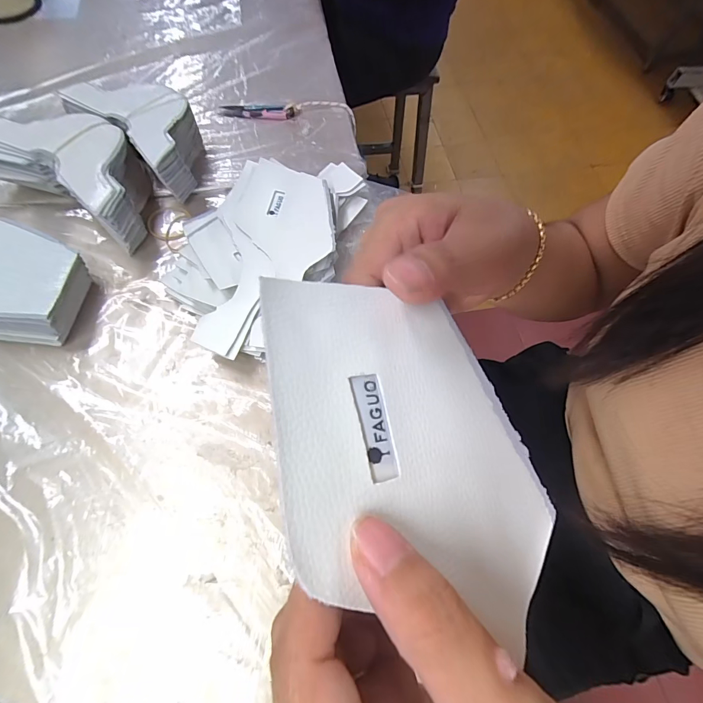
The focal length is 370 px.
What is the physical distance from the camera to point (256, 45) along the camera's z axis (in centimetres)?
57.2

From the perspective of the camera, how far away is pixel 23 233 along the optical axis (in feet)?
1.189

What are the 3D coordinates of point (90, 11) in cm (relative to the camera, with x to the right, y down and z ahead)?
(-41.7, -54.2, 59.4)

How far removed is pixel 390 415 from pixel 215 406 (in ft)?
0.859

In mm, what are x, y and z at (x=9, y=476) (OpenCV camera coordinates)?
(-284, 103, 309)

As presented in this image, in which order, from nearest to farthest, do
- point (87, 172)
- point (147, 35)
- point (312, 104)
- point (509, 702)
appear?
point (509, 702) → point (87, 172) → point (312, 104) → point (147, 35)

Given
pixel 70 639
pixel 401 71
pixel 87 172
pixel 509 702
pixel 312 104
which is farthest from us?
pixel 401 71

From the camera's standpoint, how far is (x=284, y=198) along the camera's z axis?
0.402 m

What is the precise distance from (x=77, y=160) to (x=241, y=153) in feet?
0.586

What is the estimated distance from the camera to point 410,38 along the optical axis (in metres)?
0.789

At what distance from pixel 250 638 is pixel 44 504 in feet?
0.653

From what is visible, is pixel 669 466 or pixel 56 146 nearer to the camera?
pixel 669 466

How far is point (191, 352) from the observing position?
365 millimetres

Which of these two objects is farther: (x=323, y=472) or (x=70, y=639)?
(x=70, y=639)

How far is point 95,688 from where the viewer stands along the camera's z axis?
0.261m

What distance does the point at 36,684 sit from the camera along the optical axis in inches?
10.20

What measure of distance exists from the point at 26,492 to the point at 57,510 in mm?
31

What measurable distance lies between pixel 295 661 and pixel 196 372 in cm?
30.8

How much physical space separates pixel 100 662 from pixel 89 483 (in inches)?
5.01

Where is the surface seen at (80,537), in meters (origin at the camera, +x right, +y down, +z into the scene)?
(-0.216, 0.148, 0.298)

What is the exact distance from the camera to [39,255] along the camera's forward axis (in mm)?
352

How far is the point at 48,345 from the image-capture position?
0.356 m

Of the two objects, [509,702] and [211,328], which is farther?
[211,328]
